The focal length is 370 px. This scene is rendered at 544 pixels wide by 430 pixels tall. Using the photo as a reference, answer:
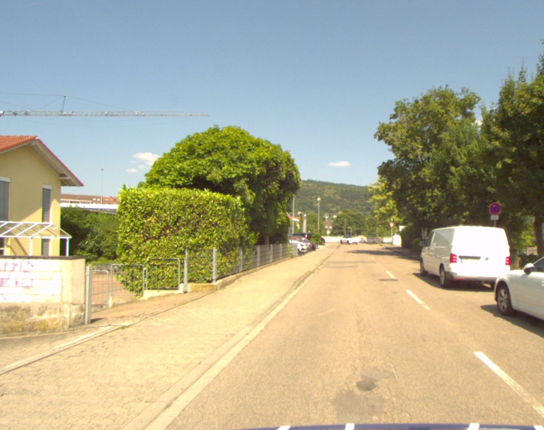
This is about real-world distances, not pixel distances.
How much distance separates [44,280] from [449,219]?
86.1 ft

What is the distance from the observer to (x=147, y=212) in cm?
1102

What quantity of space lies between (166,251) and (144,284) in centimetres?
114

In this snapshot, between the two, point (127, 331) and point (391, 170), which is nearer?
point (127, 331)

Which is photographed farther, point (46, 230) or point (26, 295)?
point (46, 230)

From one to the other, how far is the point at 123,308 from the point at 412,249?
32.1 m

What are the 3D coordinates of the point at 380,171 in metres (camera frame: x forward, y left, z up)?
(30.94, -9.54, 3.80)

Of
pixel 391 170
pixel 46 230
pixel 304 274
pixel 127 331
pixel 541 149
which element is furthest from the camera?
pixel 391 170

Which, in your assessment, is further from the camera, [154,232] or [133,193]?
[133,193]

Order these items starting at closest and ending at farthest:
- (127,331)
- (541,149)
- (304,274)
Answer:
1. (127,331)
2. (541,149)
3. (304,274)

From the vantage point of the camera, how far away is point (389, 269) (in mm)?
21738

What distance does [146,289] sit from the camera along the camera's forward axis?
11.1 m

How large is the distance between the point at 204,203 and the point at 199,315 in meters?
3.60

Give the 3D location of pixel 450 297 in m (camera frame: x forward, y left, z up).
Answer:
(10.85, -5.82, -2.64)

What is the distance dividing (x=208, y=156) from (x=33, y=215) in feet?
57.7

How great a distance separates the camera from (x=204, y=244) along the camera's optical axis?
10.8 metres

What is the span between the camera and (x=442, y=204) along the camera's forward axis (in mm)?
21729

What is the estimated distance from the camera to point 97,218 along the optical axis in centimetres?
3220

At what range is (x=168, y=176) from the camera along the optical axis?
13.1m

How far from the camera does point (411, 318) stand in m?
7.91

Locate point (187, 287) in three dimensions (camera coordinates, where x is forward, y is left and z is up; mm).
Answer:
(10960, 2204, -2073)

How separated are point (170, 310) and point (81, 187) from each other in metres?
22.9

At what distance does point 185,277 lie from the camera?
10.8 metres
